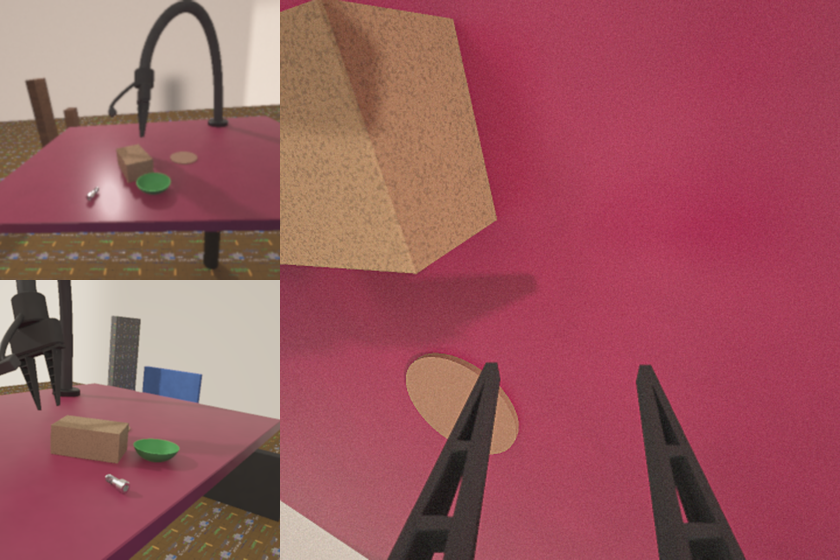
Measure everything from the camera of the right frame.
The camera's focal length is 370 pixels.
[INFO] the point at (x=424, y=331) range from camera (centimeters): 22.6
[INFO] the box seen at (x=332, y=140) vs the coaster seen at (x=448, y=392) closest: box
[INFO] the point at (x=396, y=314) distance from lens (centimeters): 22.9
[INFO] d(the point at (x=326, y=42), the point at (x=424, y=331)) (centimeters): 16.3
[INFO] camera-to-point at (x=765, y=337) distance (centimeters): 14.6
